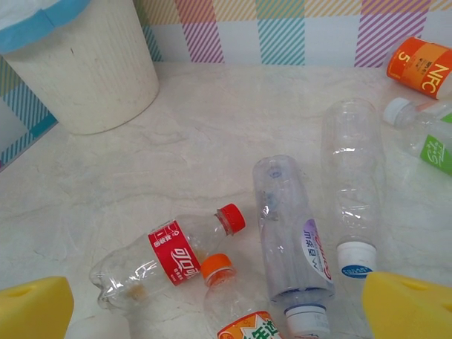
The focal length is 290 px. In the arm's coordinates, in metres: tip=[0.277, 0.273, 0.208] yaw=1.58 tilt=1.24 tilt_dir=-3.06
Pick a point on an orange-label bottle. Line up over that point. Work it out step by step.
Orange-label bottle: pixel (421, 63)
Where the gripper would land: below the picture
Offset right in the picture: about 0.251 m
Offset up in the picture: about 0.336 m
Picture right, in the arm's axes = (cos(yaw), sin(yaw)) = (cos(1.58), sin(1.58)) = (-0.009, 1.000)
Picture up, in the arm's axes = (-sin(yaw), cos(yaw)) = (-1.000, -0.009)
Move = offset right * picture right + offset up * picture up = 0.251 * (-0.009, 1.000) + 0.336 * (-1.000, -0.009) = (-0.338, 0.248) m
Goal = tip + move = (0.277, 0.273) + (-0.338, 0.248) = (-0.061, 0.521) m
Length of the move = sqrt((-0.338)^2 + 0.248^2) = 0.419 m
Already lined up (within 0.02 m)? 0.419 >= 0.02, so no
